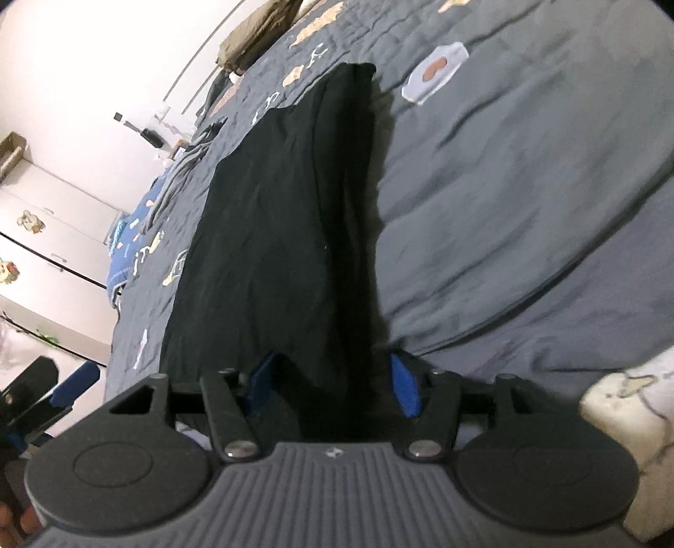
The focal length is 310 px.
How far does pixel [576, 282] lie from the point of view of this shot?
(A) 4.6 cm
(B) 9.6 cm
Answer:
(B)
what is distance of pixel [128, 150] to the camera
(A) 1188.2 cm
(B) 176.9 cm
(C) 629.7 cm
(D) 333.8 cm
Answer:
(B)
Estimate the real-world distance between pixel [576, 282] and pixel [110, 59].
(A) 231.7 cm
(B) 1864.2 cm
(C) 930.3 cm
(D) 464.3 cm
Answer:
(A)
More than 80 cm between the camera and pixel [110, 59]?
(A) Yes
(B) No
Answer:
(A)
